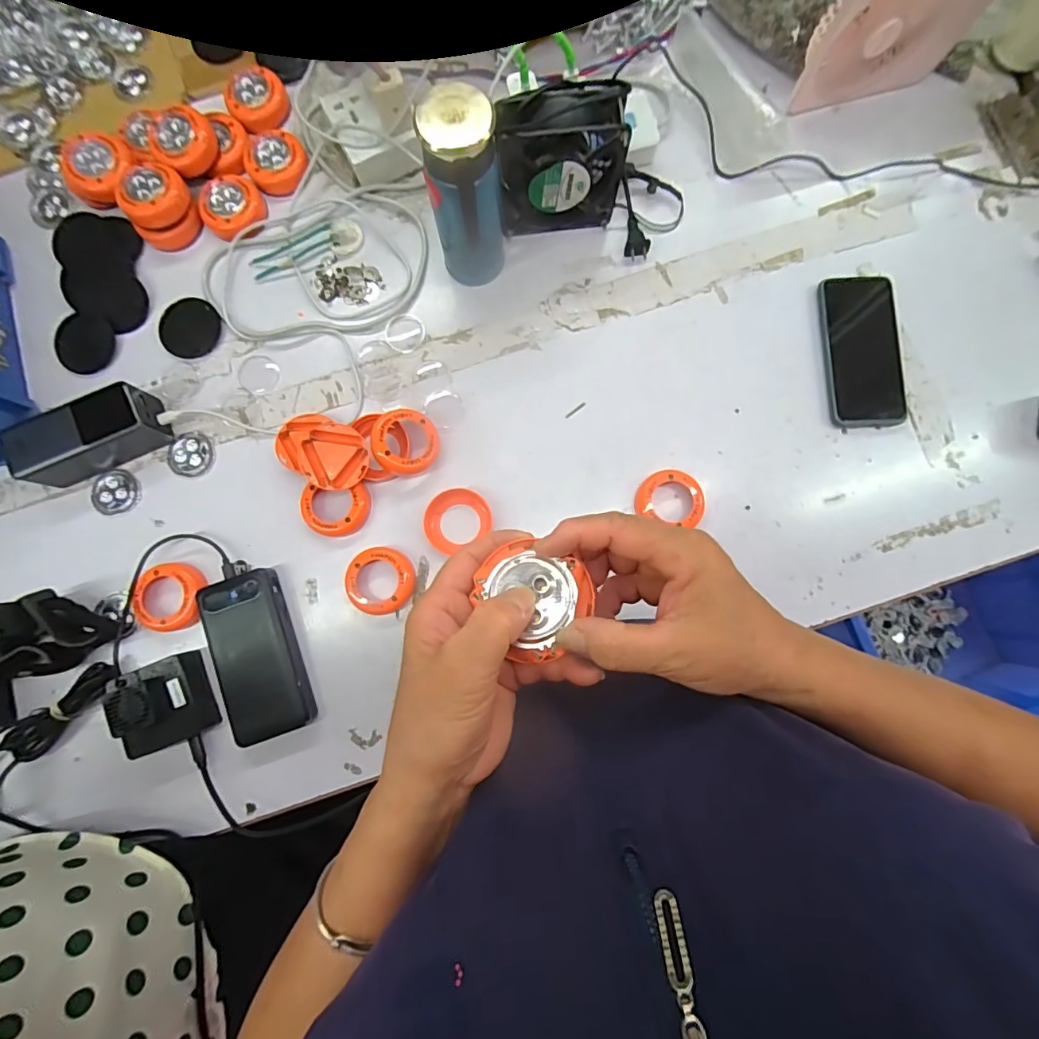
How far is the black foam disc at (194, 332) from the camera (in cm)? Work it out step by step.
Opposite edges: (158, 328), (222, 328)
Physical size ~ 7.0 cm
Size in pixels = 222 - 158 = 64 px
Focal length ~ 480 px
Depth = focal length * physical size / size in pixels = 480 * 7.0 / 64 = 52.5 cm
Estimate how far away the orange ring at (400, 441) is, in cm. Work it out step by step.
Opposite edges: (369, 442), (440, 442)
Physical size ~ 7.1 cm
Size in pixels = 440 - 369 = 71 px
Depth = focal length * physical size / size in pixels = 480 * 7.1 / 71 = 48.0 cm
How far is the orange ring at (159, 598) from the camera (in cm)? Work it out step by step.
Opposite edges: (135, 586), (207, 585)
Physical size ~ 7.2 cm
Size in pixels = sqrt((207 - 135)**2 + (586 - 585)**2) = 72 px
Depth = focal length * physical size / size in pixels = 480 * 7.2 / 72 = 48.0 cm
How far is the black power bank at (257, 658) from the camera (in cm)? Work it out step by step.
Opposite edges: (232, 575), (278, 736)
Physical size ~ 16.5 cm
Size in pixels = sqrt((278 - 232)**2 + (736 - 575)**2) = 167 px
Depth = focal length * physical size / size in pixels = 480 * 16.5 / 167 = 47.4 cm
